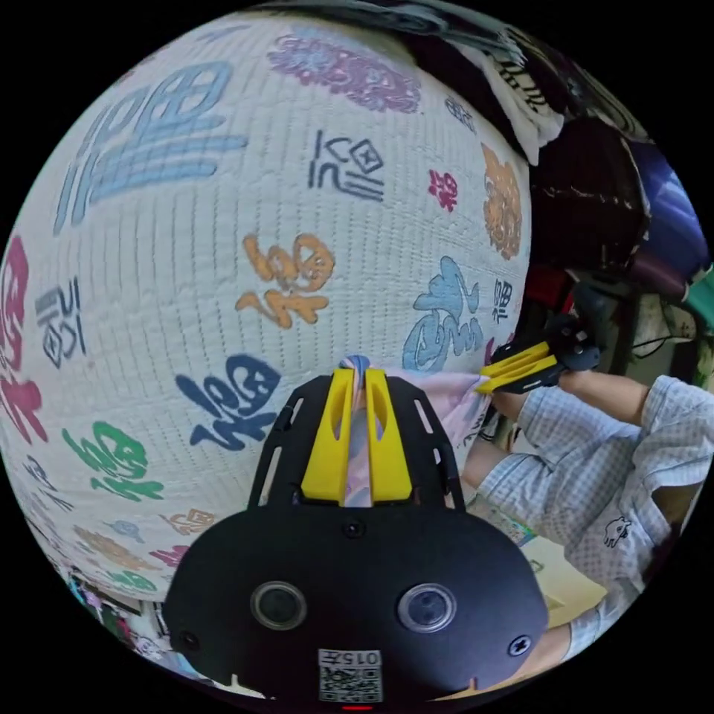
The distance from the camera to point (221, 246) is 8.9 centimetres.
Between point (220, 416) and point (480, 197), the one that lies farther from the camera is point (480, 197).
Between point (382, 236) and point (232, 364), the one that comes first in depth is point (232, 364).
